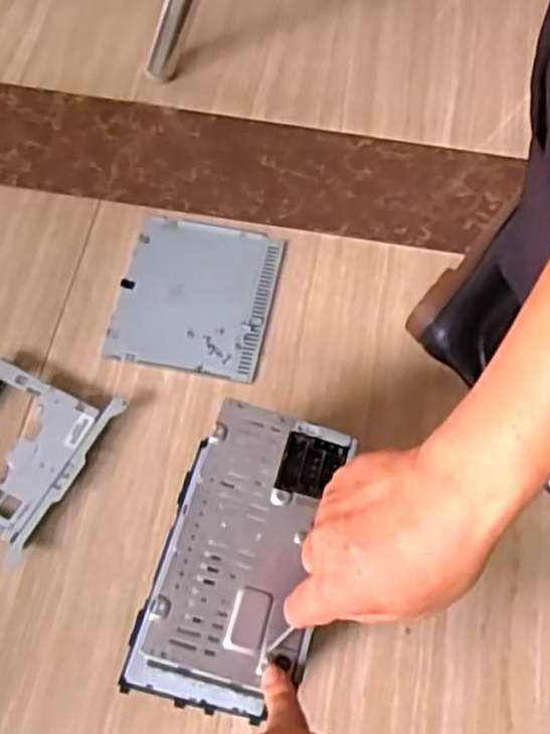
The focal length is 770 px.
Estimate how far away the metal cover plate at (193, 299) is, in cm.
81.4
